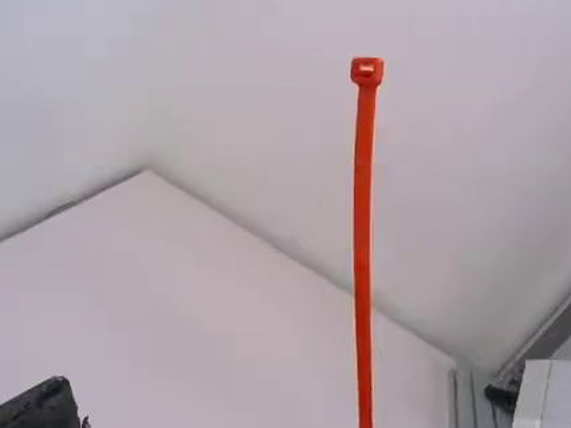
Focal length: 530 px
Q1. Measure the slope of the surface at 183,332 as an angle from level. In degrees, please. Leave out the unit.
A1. 0

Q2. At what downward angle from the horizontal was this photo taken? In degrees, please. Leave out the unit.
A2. 25

